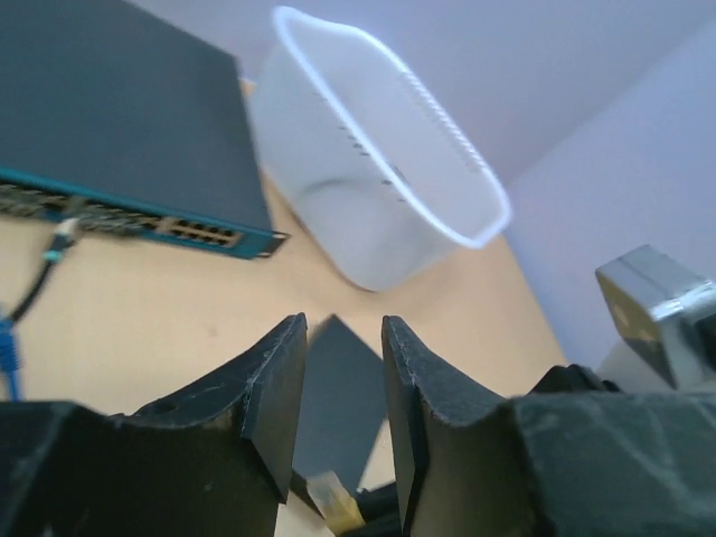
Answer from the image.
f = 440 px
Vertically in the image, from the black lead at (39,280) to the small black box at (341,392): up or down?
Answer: down
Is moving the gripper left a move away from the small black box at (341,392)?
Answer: no
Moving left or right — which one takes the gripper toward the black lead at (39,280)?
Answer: left
